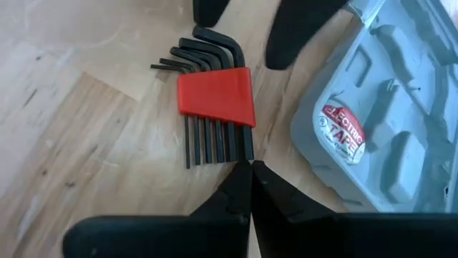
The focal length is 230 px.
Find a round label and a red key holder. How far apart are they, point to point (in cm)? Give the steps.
Round label: at (340, 127), depth ≈ 11.7 cm
Red key holder: at (215, 93), depth ≈ 9.7 cm
Gap in the image plane ≈ 6.4 cm
Depth gap = 11.7 - 9.7 = 2.0 cm
Distance = √(gap in the image plane² + depth gap²) = √(6.4² + 2.0²) = 6.7 cm
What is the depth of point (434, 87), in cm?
19.4
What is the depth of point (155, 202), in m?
0.085
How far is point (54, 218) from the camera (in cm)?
7.1
